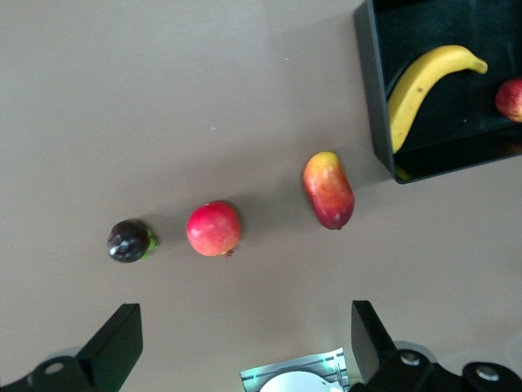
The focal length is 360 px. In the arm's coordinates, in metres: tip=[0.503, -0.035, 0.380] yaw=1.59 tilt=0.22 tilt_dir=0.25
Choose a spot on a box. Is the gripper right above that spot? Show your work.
Box: at (379, 88)
Going straight down, the gripper lands at: (250, 140)
Error right in the picture ~ 0.161 m
Error up in the picture ~ 0.077 m
Picture right, in the arm's axes = (cos(yaw), sin(yaw)) = (cos(1.59), sin(1.59)) = (-0.019, 1.000)
Picture up, in the arm's axes = (-sin(yaw), cos(yaw)) = (-1.000, -0.019)
Move = error right * picture right + error up * picture up = 0.161 * (-0.019, 1.000) + 0.077 * (-1.000, -0.019) = (-0.080, 0.160) m
Goal = tip + move = (0.503, -0.035) + (-0.080, 0.160) = (0.423, 0.125) m
Length of the move = sqrt((-0.080)**2 + 0.160**2) = 0.179 m
Lined up (within 0.02 m)? 0.179 >= 0.02, so no
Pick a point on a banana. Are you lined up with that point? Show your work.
Banana: at (420, 92)
Going straight down, the gripper lands at: (250, 140)
Error right in the picture ~ 0.239 m
Error up in the picture ~ 0.066 m
Picture right, in the arm's axes = (cos(yaw), sin(yaw)) = (cos(1.59), sin(1.59)) = (-0.019, 1.000)
Picture up, in the arm's axes = (-sin(yaw), cos(yaw)) = (-1.000, -0.019)
Move = error right * picture right + error up * picture up = 0.239 * (-0.019, 1.000) + 0.066 * (-1.000, -0.019) = (-0.071, 0.238) m
Goal = tip + move = (0.503, -0.035) + (-0.071, 0.238) = (0.432, 0.203) m
Length of the move = sqrt((-0.071)**2 + 0.238**2) = 0.248 m
Lined up (within 0.02 m)? 0.248 >= 0.02, so no
